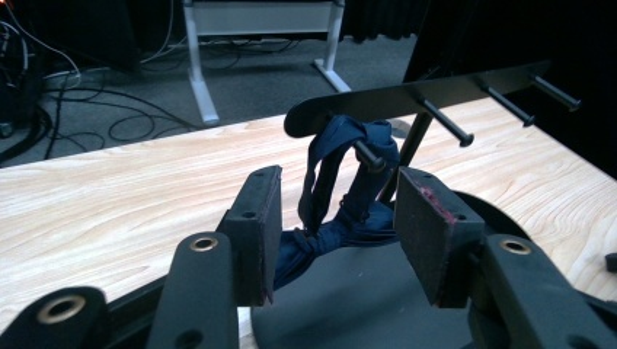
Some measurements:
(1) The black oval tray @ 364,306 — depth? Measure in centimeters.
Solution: The black oval tray @ 364,306 sits about 28.3 centimeters away.
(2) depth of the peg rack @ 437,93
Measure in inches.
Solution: Estimated at 7.7 inches.
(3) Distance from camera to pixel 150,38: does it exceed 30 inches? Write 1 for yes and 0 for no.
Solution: 1
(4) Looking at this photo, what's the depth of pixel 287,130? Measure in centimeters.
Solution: The camera is 15.4 centimeters from pixel 287,130.
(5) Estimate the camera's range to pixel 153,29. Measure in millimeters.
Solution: Depth: 1569 millimeters.
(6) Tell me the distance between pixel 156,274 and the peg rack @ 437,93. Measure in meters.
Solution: Just about 0.272 meters.
